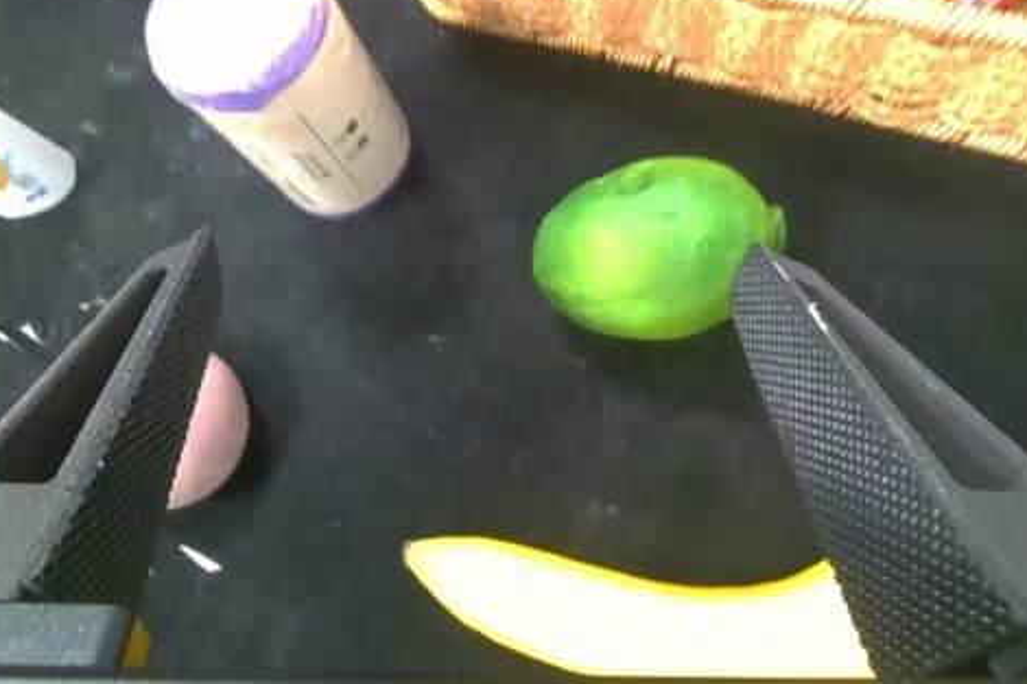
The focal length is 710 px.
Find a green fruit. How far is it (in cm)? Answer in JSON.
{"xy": [643, 237], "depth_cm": 22.5}
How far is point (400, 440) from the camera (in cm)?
28.8
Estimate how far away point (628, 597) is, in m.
0.224
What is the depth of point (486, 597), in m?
0.239
